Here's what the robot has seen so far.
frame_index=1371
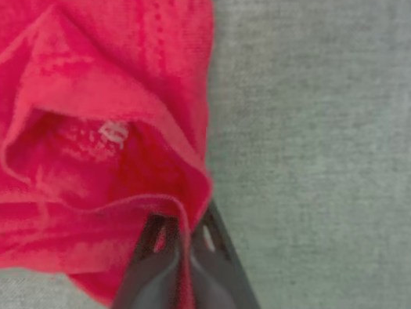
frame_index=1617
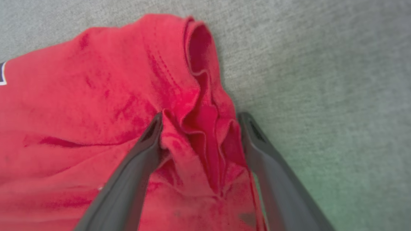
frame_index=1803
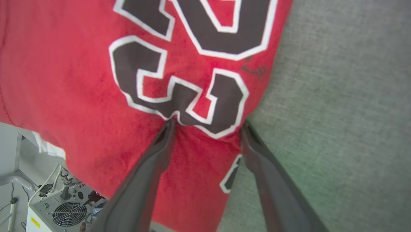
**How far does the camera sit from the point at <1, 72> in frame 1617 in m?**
Around 0.145 m.

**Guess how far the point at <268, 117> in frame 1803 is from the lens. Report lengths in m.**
Its depth is about 0.092 m.

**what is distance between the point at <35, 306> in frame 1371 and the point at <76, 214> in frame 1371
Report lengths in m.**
Around 0.039 m, point to point.

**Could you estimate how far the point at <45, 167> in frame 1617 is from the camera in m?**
Maybe 0.154 m.

